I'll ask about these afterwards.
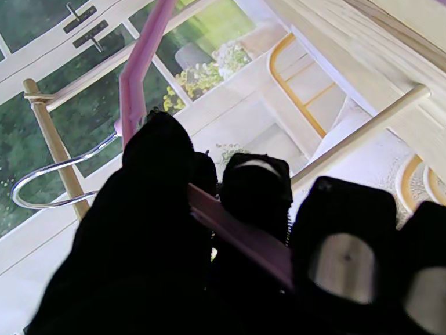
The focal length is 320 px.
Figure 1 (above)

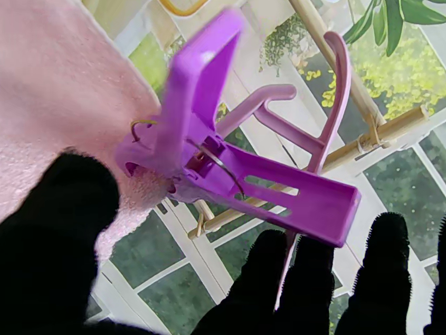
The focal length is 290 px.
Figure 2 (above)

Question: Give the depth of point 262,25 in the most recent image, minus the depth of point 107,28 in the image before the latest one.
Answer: -4.8 in.

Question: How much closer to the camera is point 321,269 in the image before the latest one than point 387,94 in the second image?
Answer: 12.7 in.

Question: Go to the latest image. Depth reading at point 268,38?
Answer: ~17.5 in.

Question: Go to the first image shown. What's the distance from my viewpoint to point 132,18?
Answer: ~22.4 in.

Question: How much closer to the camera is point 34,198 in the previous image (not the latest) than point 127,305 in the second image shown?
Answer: 10.6 in.

